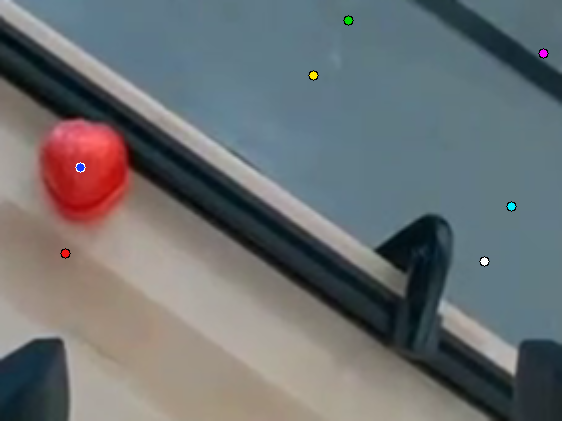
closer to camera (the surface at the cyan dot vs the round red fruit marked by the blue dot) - The round red fruit marked by the blue dot.
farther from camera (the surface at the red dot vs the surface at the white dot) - The surface at the white dot.
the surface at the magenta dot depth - 1.80 metres.
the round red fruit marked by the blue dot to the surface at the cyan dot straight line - 1.33 metres.
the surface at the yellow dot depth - 1.55 metres.
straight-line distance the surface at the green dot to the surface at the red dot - 1.33 metres.
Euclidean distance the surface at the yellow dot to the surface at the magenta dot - 0.57 metres.
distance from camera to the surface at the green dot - 1.64 metres.
